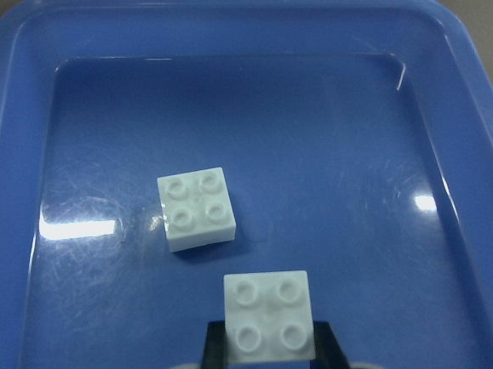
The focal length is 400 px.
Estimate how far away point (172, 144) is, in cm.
22.0
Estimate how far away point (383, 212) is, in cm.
21.1
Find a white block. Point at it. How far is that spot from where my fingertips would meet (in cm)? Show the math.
Where the fingertips would meet: pixel (268, 346), depth ≈ 16.0 cm
White block: pixel (268, 322), depth ≈ 14.6 cm
Forward = object depth - fingertip depth = 14.6 - 16.0 = -1.4 cm
Right of the fingertips ≈ -0.1 cm
Down from the fingertips ≈ -1.4 cm
Straight-line distance = sqrt(forward^2 + right^2 + down^2) = sqrt((-1.4)^2 + (-0.1)^2 + (-1.4)^2) = 2.0 cm
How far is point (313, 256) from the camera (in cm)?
19.9
